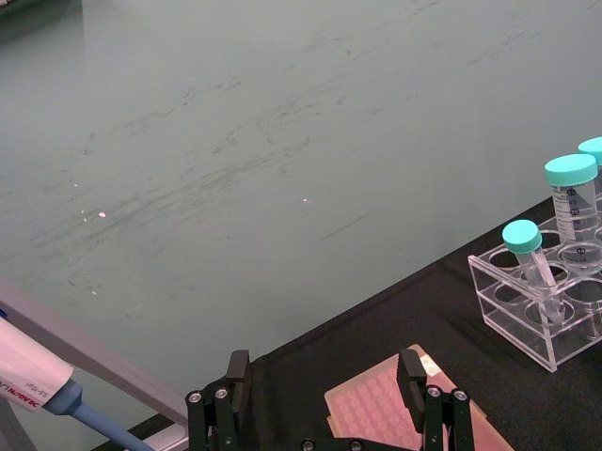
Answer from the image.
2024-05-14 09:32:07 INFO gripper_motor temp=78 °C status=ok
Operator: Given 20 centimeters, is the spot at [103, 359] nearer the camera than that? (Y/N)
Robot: N
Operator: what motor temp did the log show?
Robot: 78 °C
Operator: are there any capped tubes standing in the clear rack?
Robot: yes, there are
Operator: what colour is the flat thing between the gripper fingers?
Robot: It's pink.
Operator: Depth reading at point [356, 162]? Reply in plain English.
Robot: Depth: 68.9 centimeters.
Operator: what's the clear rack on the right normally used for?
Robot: holding test tubes upright
